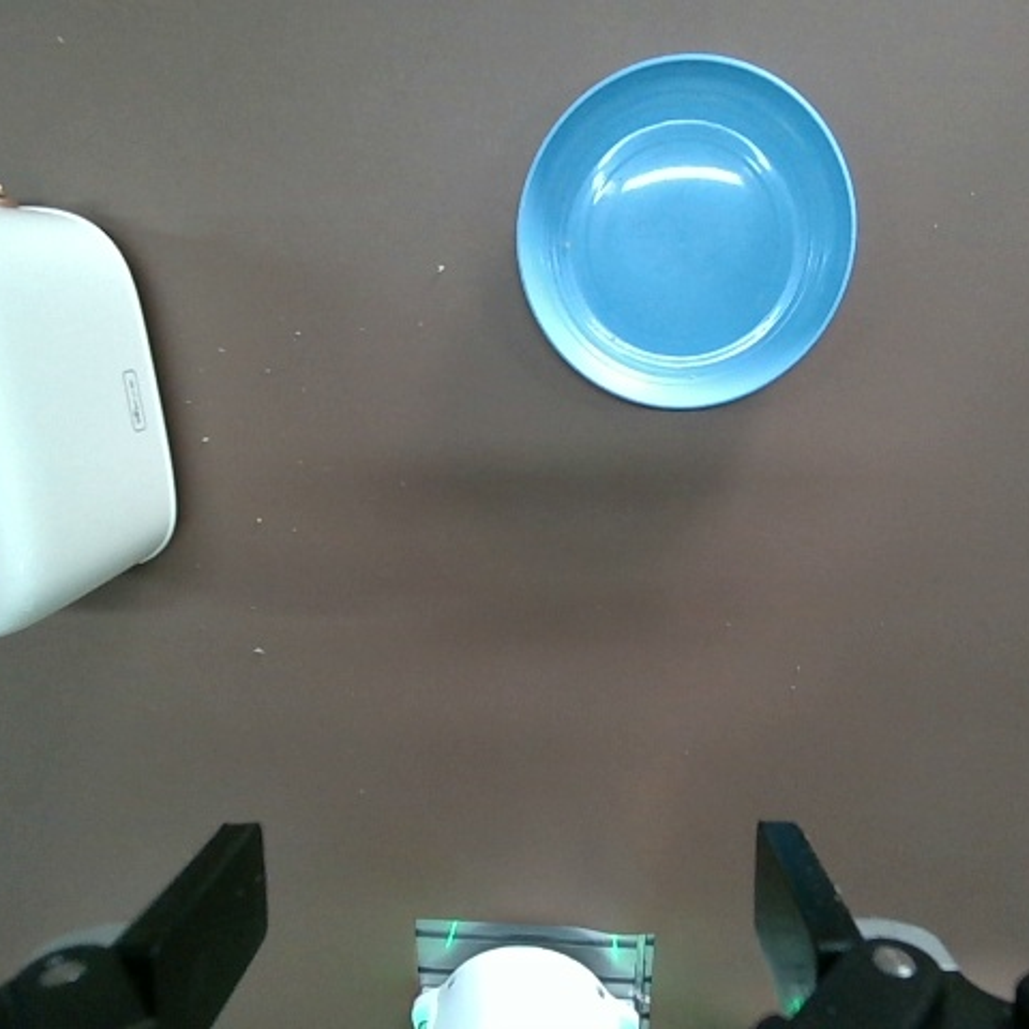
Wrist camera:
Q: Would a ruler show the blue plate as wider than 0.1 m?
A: yes
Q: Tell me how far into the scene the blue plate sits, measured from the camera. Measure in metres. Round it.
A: Looking through the camera, the blue plate is about 0.50 m away.
